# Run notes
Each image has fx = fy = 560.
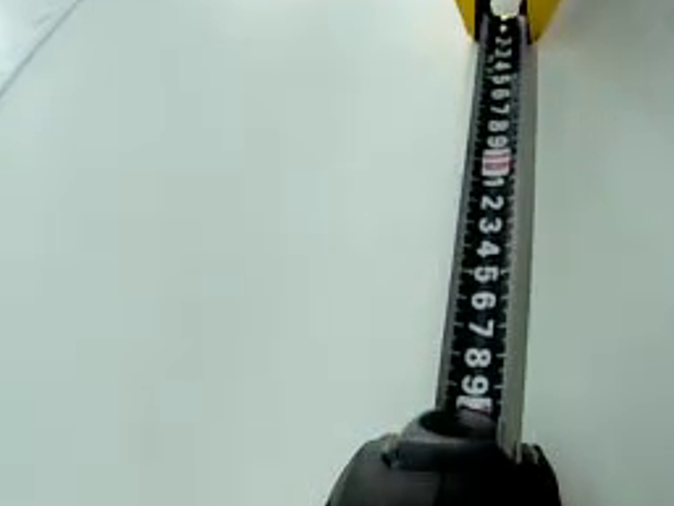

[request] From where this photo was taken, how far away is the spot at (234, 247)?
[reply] 0.231 m
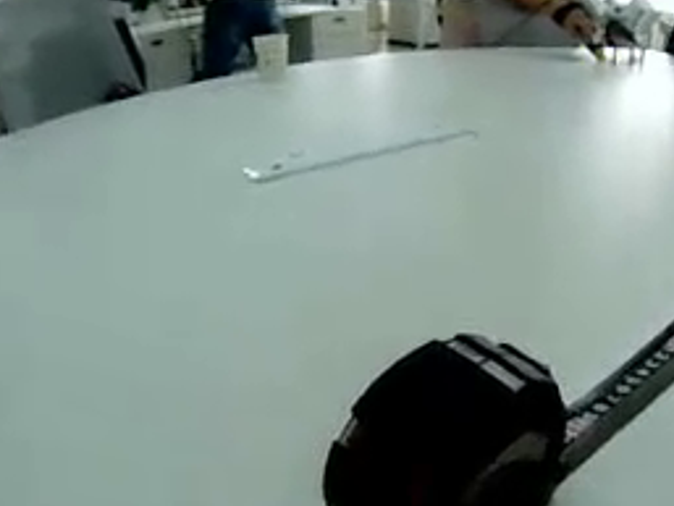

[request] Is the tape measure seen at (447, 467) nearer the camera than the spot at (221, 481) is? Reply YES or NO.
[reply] YES
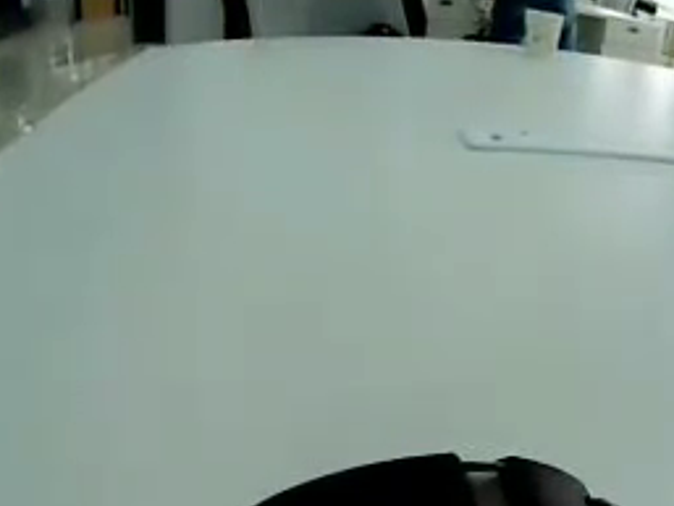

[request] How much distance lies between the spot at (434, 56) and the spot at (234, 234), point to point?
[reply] 0.658 m
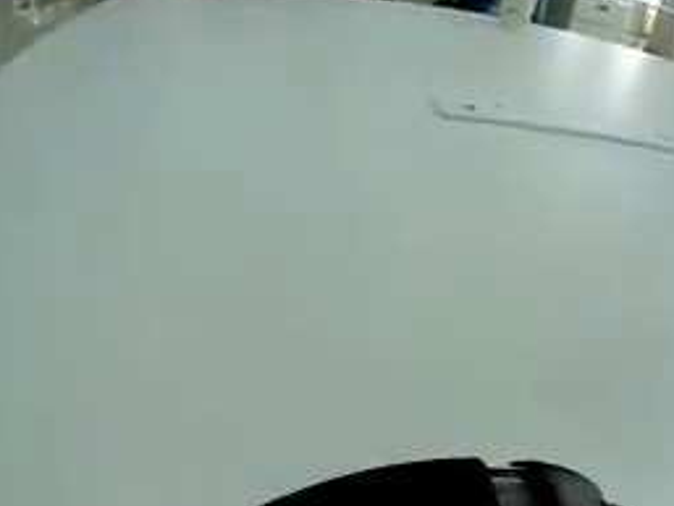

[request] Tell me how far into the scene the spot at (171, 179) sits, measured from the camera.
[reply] 0.322 m
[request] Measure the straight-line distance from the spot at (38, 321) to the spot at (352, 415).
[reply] 0.142 m
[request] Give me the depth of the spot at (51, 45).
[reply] 0.592 m
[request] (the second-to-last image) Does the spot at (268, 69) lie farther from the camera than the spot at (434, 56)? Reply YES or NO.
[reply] NO
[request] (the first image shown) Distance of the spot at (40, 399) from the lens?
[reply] 0.213 m
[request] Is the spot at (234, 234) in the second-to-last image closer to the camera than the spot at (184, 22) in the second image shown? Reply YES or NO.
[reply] YES
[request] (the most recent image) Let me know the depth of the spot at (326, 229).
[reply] 0.292 m
